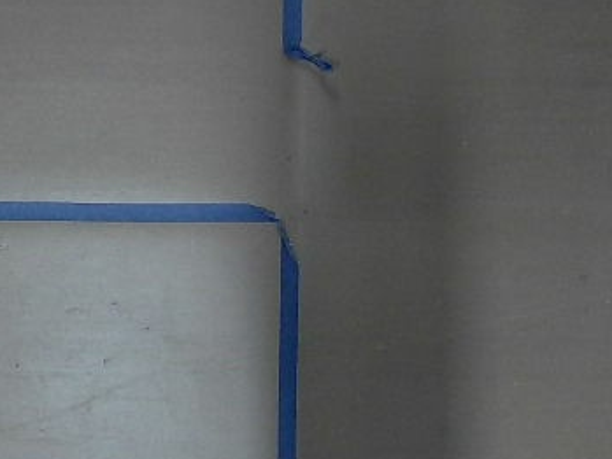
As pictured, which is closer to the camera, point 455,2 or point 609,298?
point 455,2

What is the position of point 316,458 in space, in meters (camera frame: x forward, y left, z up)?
(0.460, -0.006, -0.128)

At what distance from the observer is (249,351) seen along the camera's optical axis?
449 mm

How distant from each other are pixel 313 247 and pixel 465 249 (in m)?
0.083

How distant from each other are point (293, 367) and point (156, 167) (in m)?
0.133

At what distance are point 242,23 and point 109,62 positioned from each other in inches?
2.90

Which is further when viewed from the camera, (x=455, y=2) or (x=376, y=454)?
(x=376, y=454)

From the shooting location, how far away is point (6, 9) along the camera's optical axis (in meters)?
0.416

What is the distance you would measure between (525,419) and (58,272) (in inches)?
10.66

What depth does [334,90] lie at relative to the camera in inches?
16.98

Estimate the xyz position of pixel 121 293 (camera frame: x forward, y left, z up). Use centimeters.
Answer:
(44.1, 10.1, -3.5)

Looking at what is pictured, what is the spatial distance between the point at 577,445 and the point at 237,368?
195 millimetres

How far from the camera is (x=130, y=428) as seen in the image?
0.452m

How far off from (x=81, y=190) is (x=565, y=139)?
26.1 cm

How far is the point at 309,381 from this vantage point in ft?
1.488

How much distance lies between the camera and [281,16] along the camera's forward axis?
1.392 ft

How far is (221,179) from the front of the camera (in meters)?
0.435

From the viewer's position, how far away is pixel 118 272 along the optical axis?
1.440ft

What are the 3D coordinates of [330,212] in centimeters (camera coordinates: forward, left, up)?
(44.1, -1.3, 0.9)

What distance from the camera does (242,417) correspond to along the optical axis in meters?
0.455
